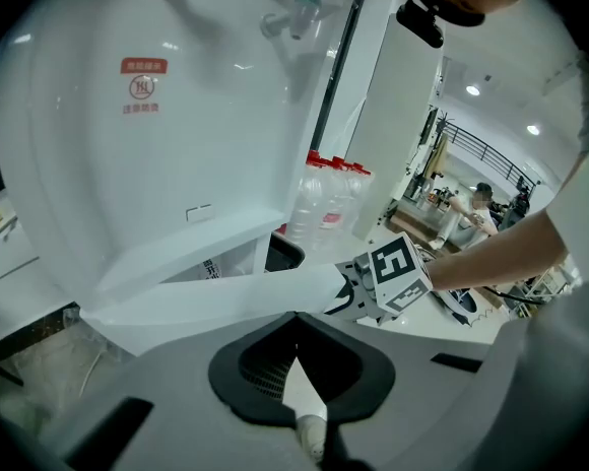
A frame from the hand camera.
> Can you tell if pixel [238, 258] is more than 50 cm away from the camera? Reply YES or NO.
NO
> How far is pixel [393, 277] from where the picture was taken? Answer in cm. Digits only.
16.3
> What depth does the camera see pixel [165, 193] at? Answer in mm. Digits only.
115
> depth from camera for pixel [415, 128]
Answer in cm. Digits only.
70.1
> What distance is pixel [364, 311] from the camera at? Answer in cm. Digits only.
19.6
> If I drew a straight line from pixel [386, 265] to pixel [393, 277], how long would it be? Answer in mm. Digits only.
20
